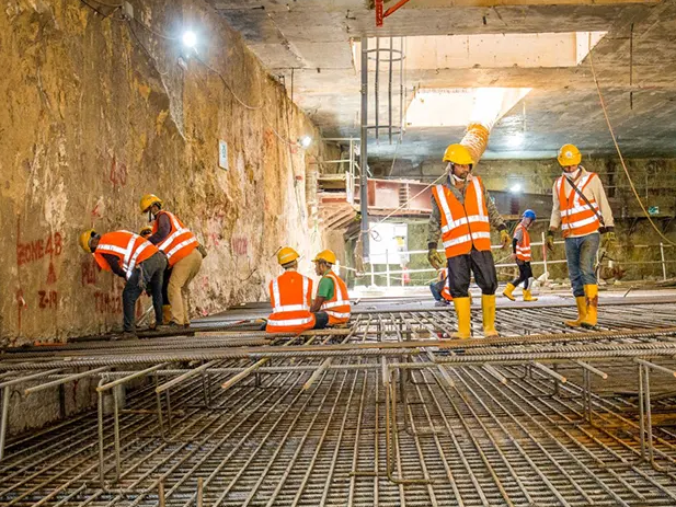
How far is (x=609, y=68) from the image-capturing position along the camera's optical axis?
14421mm

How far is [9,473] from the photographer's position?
4467mm

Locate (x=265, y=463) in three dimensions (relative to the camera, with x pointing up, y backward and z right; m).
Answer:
(-1.34, -4.44, -0.45)

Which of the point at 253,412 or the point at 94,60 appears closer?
the point at 253,412

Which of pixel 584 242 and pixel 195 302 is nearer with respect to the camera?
pixel 584 242

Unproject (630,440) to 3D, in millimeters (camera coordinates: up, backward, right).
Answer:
(-1288, -4567, 2011)

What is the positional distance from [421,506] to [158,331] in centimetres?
418

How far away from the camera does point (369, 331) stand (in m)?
7.78

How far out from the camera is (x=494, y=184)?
26121mm

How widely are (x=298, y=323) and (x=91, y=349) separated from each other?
74.8 inches

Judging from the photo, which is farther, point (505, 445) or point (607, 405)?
point (607, 405)

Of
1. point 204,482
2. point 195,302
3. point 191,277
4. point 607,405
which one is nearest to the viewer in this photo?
point 204,482

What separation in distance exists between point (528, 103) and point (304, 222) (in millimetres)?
6535

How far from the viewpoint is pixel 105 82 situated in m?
7.52

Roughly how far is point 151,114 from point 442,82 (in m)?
8.57

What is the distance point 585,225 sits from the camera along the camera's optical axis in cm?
668

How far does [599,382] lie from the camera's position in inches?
262

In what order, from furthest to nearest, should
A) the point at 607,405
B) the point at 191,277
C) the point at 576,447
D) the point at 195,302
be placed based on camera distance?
the point at 195,302
the point at 191,277
the point at 607,405
the point at 576,447

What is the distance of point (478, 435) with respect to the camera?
16.3ft

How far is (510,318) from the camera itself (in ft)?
29.4

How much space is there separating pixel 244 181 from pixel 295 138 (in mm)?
4855

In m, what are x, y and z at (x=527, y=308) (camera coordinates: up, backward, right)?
(-0.88, -10.85, 3.05)

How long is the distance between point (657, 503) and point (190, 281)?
267 inches
